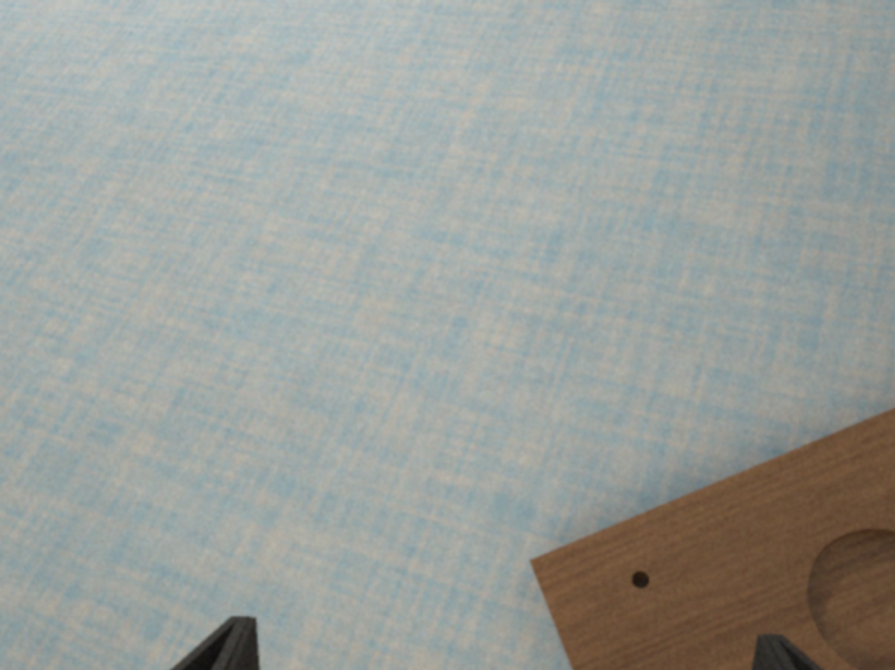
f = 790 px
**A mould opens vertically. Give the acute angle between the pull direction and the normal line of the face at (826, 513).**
~0°.

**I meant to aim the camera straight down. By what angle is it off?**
~35°.

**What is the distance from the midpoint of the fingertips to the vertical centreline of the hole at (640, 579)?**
~4 cm.

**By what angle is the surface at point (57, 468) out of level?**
~0°.

